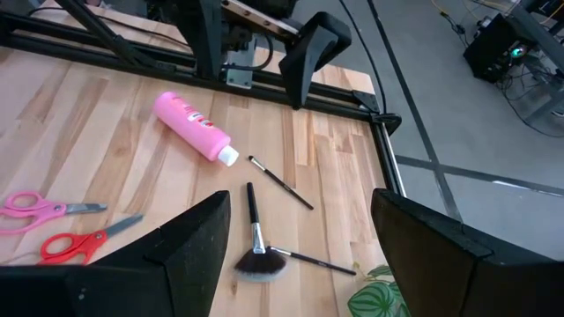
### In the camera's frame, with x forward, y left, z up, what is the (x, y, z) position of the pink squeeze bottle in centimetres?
(45.3, 11.6, 3.0)

